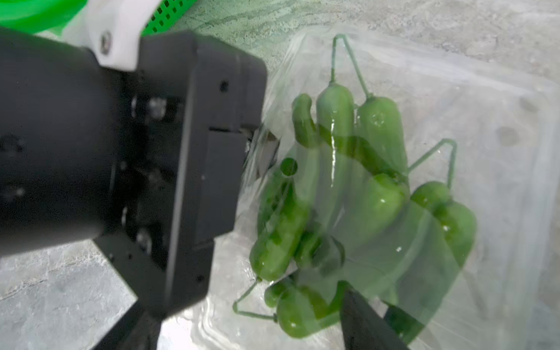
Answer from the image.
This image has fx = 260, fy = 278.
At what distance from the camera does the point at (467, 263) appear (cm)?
About 18.9 centimeters.

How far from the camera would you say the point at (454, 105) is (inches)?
About 8.0 inches.

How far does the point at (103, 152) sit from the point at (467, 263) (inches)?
About 8.7 inches.

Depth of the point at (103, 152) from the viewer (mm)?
About 59 millimeters.

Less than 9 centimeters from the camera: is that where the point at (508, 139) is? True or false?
False.

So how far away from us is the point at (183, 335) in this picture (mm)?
About 181 millimeters.

